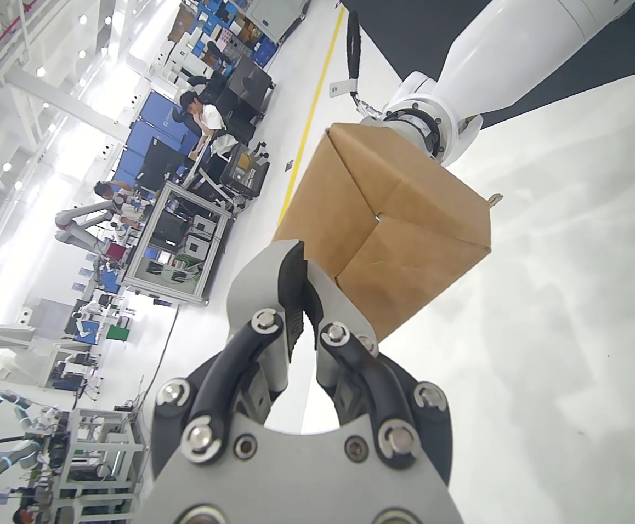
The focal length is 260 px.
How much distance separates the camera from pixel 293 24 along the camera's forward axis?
4.945 metres

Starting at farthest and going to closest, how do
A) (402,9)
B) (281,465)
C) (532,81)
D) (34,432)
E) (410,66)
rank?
(34,432), (410,66), (402,9), (532,81), (281,465)

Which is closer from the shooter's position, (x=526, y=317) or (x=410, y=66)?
(x=526, y=317)

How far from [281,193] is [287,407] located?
1.906 metres

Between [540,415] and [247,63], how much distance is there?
5097 mm

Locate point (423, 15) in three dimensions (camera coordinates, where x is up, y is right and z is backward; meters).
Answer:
(0.762, 0.330, -0.783)

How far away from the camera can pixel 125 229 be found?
326.2 centimetres

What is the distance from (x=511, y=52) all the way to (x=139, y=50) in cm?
886.8

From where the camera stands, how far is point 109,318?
608.3 centimetres

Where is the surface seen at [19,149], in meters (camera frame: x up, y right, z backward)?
(2.733, -7.202, -5.386)

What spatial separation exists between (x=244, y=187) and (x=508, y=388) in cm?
300.9

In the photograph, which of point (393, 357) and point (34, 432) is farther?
point (34, 432)

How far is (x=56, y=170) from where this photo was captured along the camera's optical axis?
5806 millimetres

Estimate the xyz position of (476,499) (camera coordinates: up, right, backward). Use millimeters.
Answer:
(-315, 213, -330)

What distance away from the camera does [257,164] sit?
312.3 cm

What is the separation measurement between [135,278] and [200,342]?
959mm

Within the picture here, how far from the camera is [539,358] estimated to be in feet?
1.126

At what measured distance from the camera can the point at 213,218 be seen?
10.587 ft

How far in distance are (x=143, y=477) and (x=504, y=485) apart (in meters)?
3.794

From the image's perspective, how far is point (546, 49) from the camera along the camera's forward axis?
0.723 feet

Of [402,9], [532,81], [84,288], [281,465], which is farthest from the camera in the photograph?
[84,288]

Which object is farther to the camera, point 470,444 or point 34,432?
point 34,432

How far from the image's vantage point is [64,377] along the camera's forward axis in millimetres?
6565
